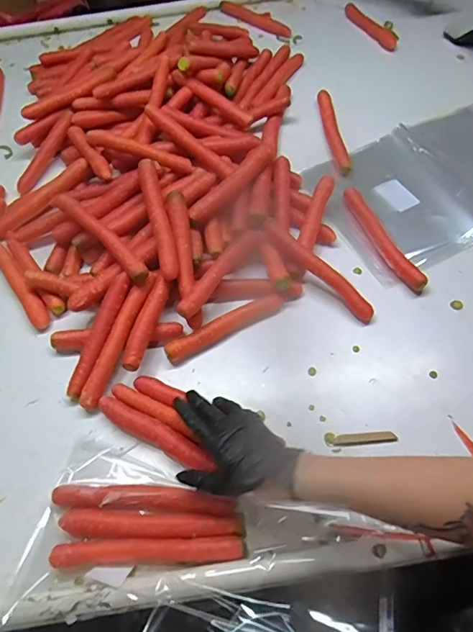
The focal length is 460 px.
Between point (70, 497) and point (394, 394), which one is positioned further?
point (394, 394)

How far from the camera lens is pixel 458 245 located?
677 mm

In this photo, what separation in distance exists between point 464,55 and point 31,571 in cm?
115.8

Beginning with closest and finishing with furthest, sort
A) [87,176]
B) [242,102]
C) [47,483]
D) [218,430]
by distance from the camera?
[218,430] → [47,483] → [87,176] → [242,102]

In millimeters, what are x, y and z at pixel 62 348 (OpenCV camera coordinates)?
(-233, 44, 618)

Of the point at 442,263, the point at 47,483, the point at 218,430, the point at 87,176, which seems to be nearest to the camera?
the point at 218,430

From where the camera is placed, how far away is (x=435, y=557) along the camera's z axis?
1.523ft

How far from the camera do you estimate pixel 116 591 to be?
45.6cm

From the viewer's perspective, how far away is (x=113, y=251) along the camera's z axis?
0.627 metres

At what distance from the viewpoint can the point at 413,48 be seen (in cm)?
96.1

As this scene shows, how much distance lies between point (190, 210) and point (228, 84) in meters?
0.348

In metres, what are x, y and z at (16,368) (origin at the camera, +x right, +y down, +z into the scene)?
(-0.295, 0.070, 0.621)

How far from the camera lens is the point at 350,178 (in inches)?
31.34

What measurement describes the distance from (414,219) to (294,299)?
0.245 m

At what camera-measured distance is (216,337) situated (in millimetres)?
617

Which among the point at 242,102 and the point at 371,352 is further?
the point at 242,102

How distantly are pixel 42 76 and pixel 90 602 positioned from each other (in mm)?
968

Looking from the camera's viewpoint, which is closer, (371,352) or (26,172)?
(371,352)

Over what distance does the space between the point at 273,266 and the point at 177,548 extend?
36.1 cm

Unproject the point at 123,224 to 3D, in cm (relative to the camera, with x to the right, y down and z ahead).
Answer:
(-16.6, -13.5, 67.9)

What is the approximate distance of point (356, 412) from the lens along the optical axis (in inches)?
22.02

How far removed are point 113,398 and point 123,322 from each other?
9.7 centimetres

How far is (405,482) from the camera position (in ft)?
1.281
